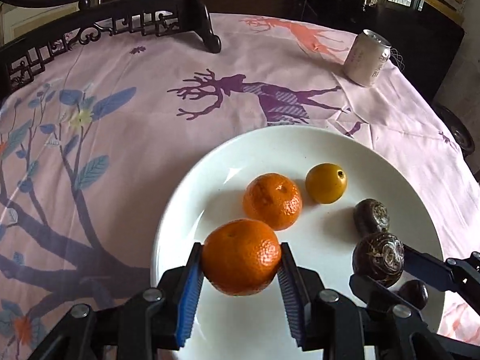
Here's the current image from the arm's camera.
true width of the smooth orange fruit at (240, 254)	4 centimeters.
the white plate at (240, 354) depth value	14 centimeters.
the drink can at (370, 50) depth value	31 centimeters.
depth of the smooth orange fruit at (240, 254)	10 centimeters.
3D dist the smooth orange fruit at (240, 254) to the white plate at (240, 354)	10 centimeters.
